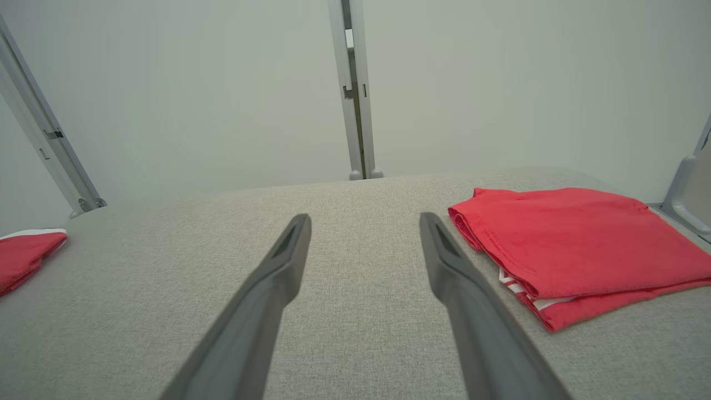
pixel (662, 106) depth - 73.3 cm
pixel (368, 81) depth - 79.0 cm
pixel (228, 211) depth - 46.7 cm
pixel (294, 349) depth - 23.6 cm
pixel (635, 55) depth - 68.5 cm
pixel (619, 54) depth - 69.0 cm
